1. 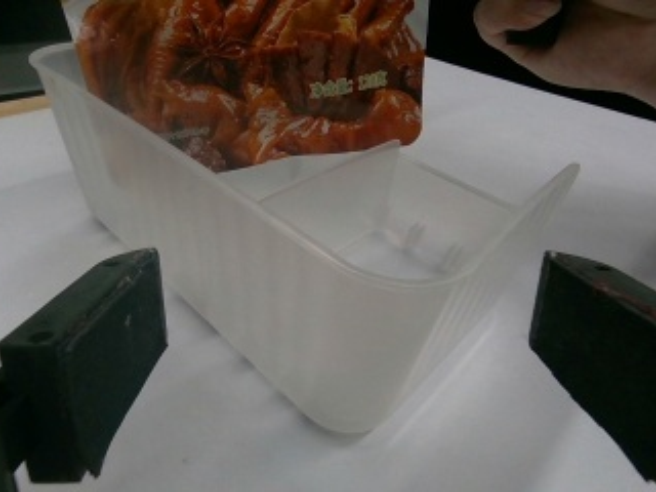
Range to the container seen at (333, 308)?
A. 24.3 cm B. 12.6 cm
B. 12.6 cm
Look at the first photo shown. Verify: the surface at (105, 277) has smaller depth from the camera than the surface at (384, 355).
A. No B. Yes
B. Yes
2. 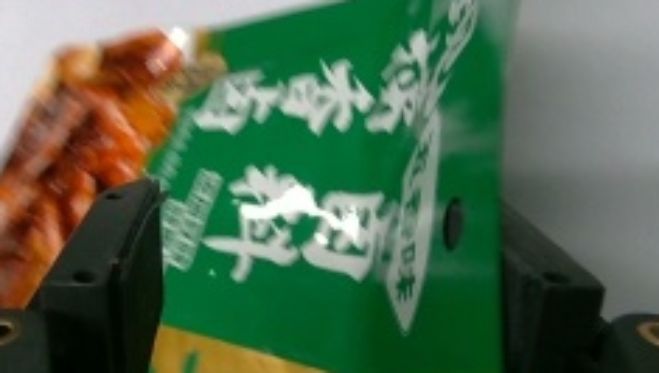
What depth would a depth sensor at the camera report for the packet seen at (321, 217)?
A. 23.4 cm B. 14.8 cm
B. 14.8 cm
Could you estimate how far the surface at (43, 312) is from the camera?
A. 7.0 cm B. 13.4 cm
A. 7.0 cm
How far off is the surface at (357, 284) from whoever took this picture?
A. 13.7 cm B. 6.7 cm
A. 13.7 cm
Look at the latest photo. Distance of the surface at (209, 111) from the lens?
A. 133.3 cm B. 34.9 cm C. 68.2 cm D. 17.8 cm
D. 17.8 cm
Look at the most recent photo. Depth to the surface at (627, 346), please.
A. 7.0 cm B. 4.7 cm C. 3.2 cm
A. 7.0 cm
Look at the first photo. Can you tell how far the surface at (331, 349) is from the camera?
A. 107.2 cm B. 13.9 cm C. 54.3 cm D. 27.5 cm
B. 13.9 cm
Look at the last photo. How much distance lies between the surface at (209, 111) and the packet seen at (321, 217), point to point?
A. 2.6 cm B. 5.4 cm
B. 5.4 cm
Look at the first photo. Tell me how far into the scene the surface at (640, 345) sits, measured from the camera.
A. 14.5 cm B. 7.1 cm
B. 7.1 cm
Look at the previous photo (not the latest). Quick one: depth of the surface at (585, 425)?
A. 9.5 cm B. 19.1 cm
B. 19.1 cm
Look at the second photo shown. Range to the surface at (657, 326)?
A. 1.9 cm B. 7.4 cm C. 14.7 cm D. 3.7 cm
B. 7.4 cm
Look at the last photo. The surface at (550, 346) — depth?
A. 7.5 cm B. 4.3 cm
A. 7.5 cm
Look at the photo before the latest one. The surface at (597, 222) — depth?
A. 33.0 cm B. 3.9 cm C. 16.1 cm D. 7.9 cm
A. 33.0 cm
